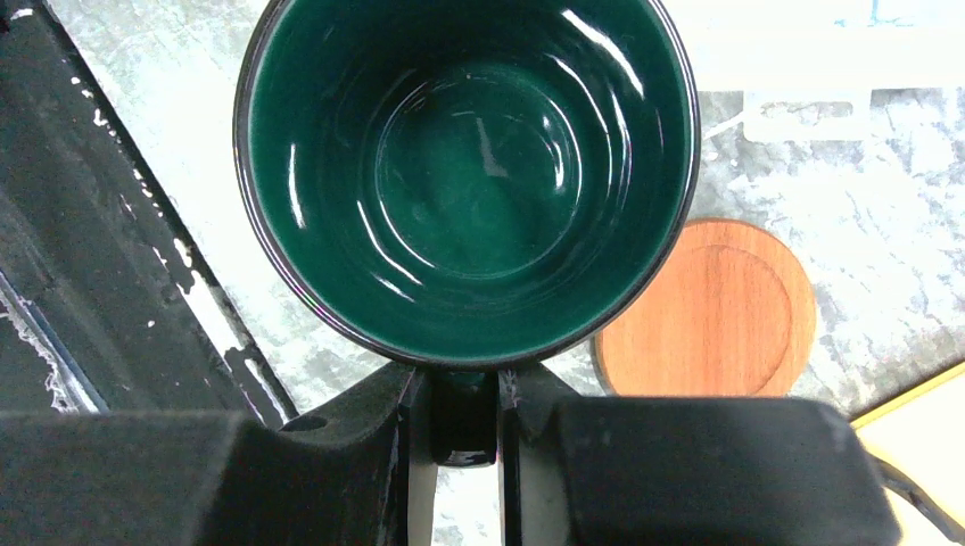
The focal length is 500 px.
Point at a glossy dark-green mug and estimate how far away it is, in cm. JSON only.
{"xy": [467, 131], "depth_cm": 14.9}
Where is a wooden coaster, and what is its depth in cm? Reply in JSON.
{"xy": [711, 338], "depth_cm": 19.9}
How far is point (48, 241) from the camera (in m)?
0.181
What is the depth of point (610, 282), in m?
0.109
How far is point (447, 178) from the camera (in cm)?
14.9
